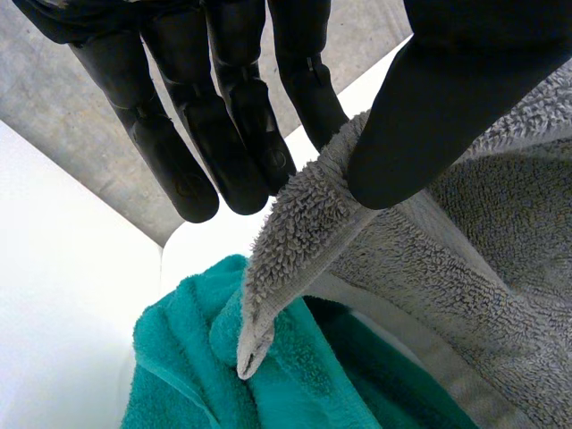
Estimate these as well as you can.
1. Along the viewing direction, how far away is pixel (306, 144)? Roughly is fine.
roughly 0.55 m
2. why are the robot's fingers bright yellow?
they aren't yellow, the robot's fingers are black.
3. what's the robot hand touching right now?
a gray towel
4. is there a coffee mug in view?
no, no mug here
